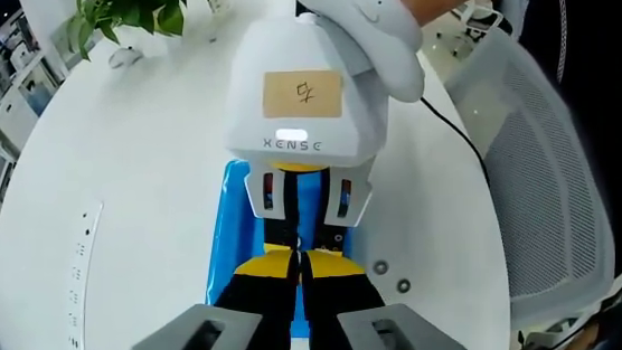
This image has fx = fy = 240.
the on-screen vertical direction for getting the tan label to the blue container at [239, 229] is down
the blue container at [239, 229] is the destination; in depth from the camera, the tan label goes farther
